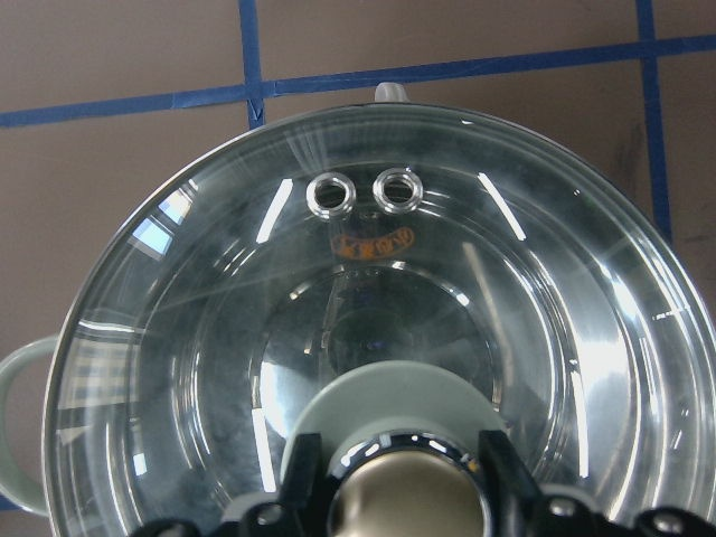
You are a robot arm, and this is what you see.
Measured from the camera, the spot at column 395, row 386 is 153 millimeters away.
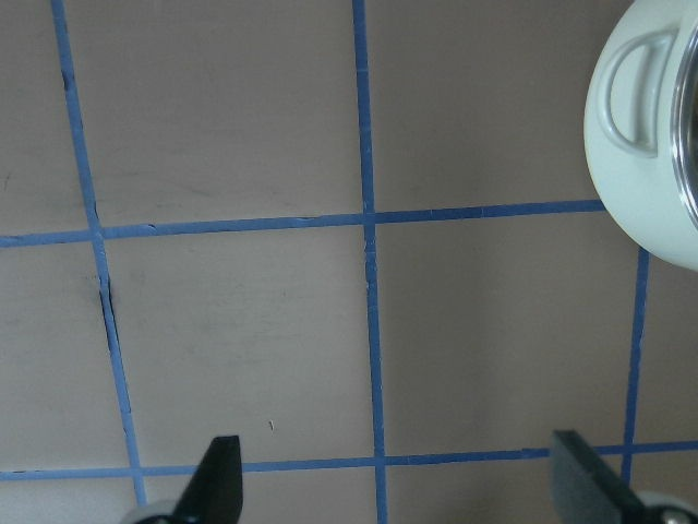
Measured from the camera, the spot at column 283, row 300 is 453 millimeters away.
